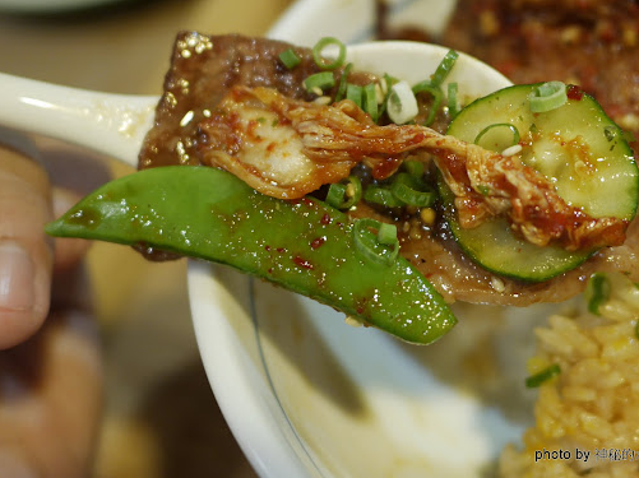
From the lens, the zucchini slice at (560, 159) is about 13.9 cm away.
The real-world distance between the snow pea pod at (260, 242) and the point at (9, 163) is approximately 5.3 cm.
The nearer to the camera, of the snow pea pod and the point at (9, 163), is the snow pea pod.
From the viewpoint of this photo, the food on spoon at (381, 170) is 14.2 cm away.
The camera's distance to the point at (320, 222) comes out to 14.3 cm.
The 3D distance between the food on spoon at (381, 170) and the point at (320, 222) comes to 1.2 cm.
From where the picture was taken, the point at (320, 124) is about 14.0 cm away.
The distance between the lens and the point at (8, 385) is 17.3 cm.
